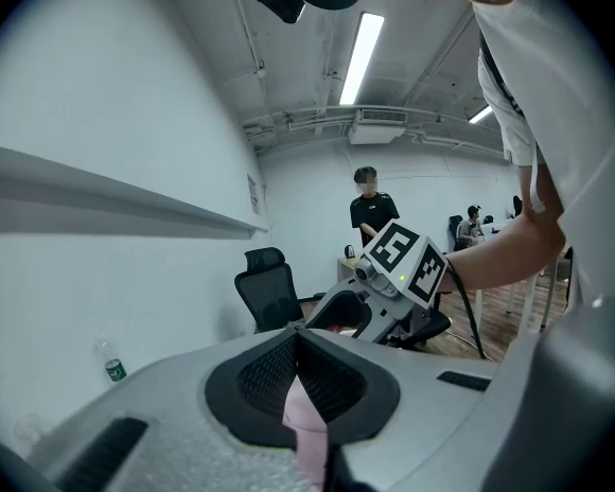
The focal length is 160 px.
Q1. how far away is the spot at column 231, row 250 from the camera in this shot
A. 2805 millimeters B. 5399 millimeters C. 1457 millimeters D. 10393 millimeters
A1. C. 1457 millimeters

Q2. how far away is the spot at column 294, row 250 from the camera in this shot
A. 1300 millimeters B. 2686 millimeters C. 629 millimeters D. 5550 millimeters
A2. B. 2686 millimeters

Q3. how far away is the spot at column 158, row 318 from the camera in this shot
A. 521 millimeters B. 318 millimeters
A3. A. 521 millimeters

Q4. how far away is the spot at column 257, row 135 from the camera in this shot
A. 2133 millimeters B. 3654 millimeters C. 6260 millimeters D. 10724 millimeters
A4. A. 2133 millimeters

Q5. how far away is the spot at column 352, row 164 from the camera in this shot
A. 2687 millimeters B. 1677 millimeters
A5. A. 2687 millimeters

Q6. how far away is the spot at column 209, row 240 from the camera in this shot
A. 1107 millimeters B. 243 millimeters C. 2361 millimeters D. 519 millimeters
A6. A. 1107 millimeters

